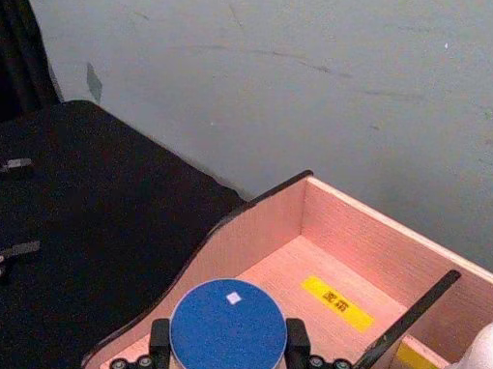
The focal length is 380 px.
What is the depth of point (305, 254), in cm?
28.2
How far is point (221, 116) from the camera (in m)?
0.44
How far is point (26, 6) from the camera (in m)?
0.76
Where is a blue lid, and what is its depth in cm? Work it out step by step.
Location: (226, 324)
Opposite edges: (170, 333), (285, 333)
Size in the image = 285 − 170 = 115 px
Real size ≈ 4.6 cm
Distance from the camera = focal length × real size / size in the image = 380 × 4.6 / 115 = 15.2 cm
